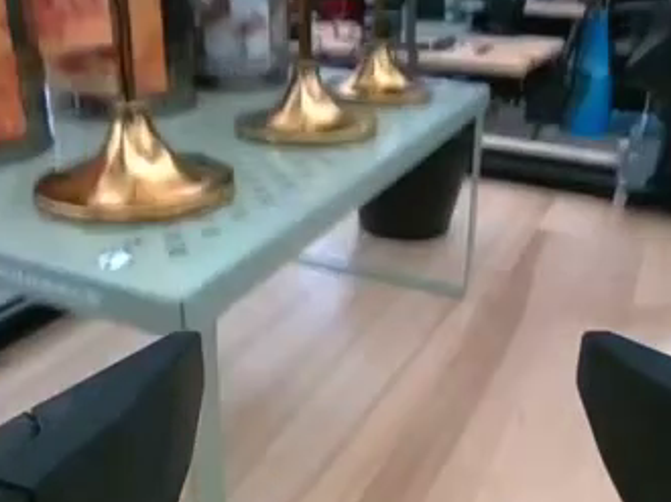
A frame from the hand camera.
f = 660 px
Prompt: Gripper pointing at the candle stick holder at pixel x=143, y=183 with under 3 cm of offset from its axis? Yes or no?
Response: no

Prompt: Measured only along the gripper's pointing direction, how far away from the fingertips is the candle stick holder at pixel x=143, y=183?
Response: about 10.5 cm

